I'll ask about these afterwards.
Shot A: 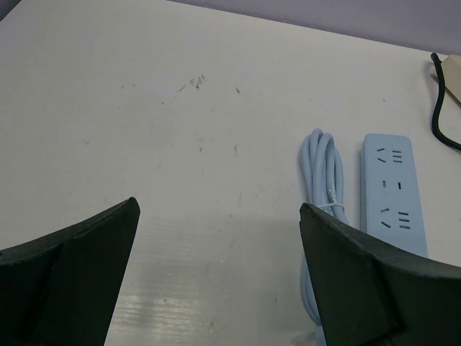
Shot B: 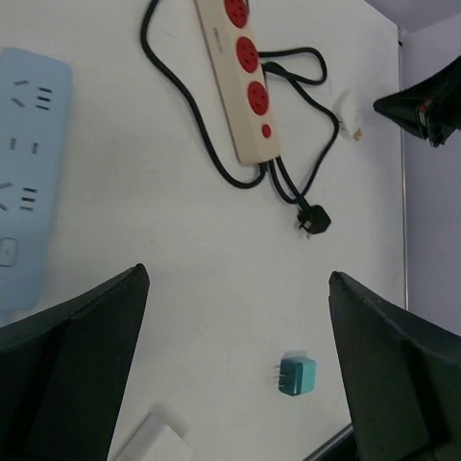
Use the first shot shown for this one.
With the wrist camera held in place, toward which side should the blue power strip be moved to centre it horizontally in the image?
left
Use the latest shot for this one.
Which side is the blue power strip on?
left
